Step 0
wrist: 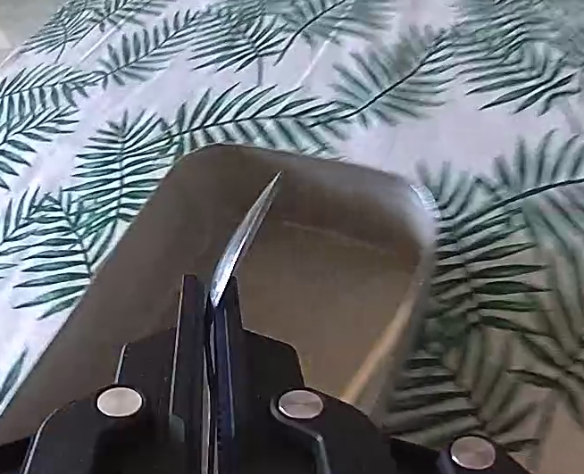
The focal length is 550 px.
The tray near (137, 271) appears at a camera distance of 23.5 centimeters.
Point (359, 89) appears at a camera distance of 33.2 centimeters.
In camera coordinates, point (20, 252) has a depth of 30.4 centimeters.
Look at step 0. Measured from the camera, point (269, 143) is 32.0 centimeters away.
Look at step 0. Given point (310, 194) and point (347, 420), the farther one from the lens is point (310, 194).
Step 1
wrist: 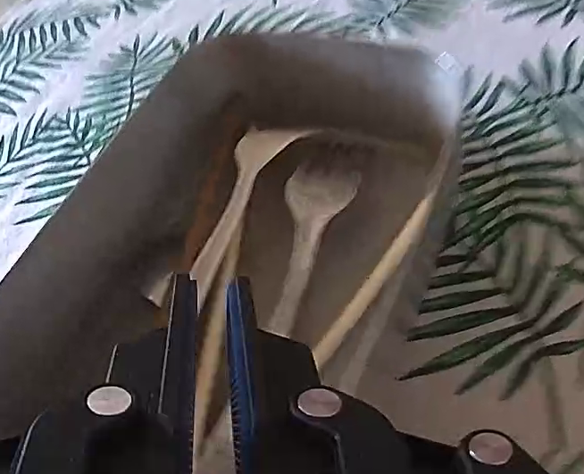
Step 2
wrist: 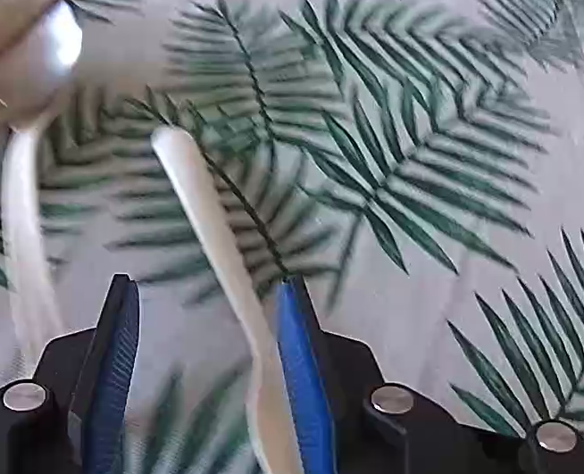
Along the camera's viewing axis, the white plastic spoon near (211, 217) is 17.2 centimeters out.
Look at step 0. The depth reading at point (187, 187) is 24.9 centimeters.
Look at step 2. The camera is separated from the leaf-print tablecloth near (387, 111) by 22.1 centimeters.
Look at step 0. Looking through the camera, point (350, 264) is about 25.6 centimeters away.
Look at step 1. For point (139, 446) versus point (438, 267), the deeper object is point (438, 267).
